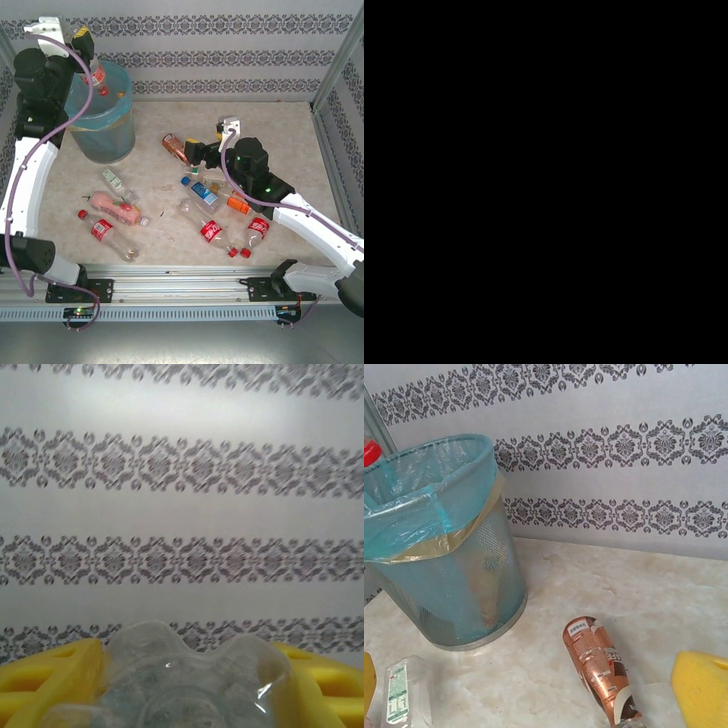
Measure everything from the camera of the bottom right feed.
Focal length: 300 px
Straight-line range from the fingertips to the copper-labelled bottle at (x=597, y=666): 30 cm.
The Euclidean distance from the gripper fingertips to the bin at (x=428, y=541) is 29 cm.
